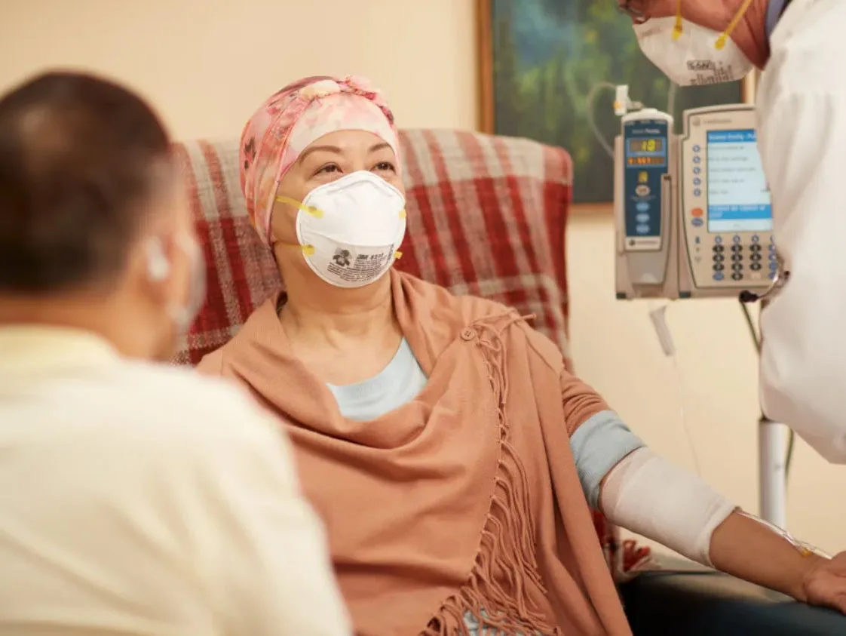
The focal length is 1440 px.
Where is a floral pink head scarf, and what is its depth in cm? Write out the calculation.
Position in the image: (300, 131)
Edges: (241, 182), (368, 84)
Size in pixels = √((368 − 241)² + (182 − 84)²) = 160 px
True size ≈ 19.3 cm
Depth = focal length × true size ÷ size in pixels = 1440 × 19.3 ÷ 160 = 173.7 cm
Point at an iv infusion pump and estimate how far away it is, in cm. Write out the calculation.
Position in the image: (692, 206)
Edges: (687, 111), (694, 297)
Size in pixels = √((694 − 687)² + (297 − 111)²) = 186 px
True size ≈ 24.8 cm
Depth = focal length × true size ÷ size in pixels = 1440 × 24.8 ÷ 186 = 192.0 cm
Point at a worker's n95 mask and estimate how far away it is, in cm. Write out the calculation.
Position in the image: (351, 228)
Edges: (317, 274), (385, 180)
Size in pixels = √((385 − 317)² + (274 − 180)²) = 116 px
True size ≈ 13.5 cm
Depth = focal length × true size ÷ size in pixels = 1440 × 13.5 ÷ 116 = 167.6 cm
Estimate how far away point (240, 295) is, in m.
1.836
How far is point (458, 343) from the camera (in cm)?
171.8
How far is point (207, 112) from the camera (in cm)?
219.6
